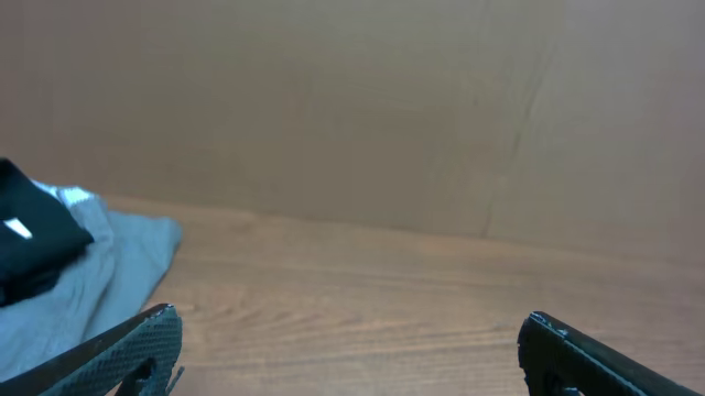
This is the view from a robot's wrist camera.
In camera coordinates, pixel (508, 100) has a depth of 23.2 in.
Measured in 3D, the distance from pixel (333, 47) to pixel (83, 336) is 17.8 in.
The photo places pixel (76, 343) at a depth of 10.9 in.
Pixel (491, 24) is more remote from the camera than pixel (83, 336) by 9.6 in.
